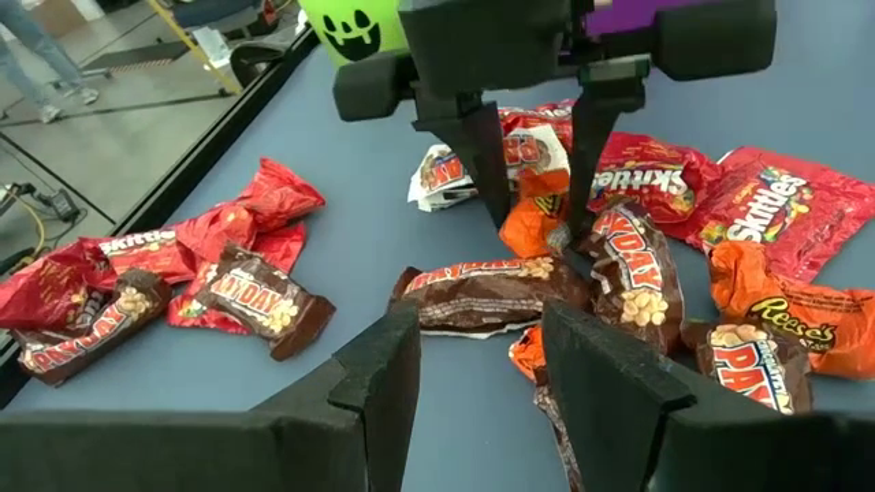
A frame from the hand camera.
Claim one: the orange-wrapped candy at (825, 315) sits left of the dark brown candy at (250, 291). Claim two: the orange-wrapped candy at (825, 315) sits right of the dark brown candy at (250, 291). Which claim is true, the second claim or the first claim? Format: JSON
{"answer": "the second claim"}
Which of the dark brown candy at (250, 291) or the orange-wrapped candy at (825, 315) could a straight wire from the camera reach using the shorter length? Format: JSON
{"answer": "the orange-wrapped candy"}
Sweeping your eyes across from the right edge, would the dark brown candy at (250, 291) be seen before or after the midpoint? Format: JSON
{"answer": "after"}
